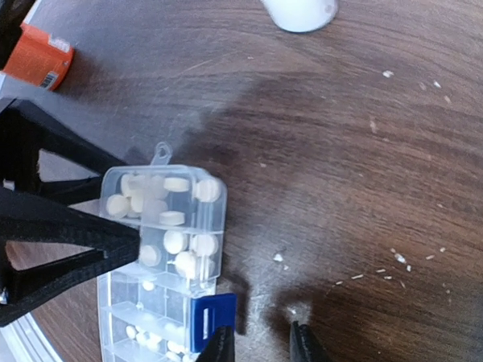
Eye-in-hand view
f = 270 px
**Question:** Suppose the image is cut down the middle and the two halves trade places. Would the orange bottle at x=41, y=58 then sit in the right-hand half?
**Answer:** yes

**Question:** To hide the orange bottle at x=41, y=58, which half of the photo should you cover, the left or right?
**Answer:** left

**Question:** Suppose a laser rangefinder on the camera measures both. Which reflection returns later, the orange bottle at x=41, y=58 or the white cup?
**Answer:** the orange bottle

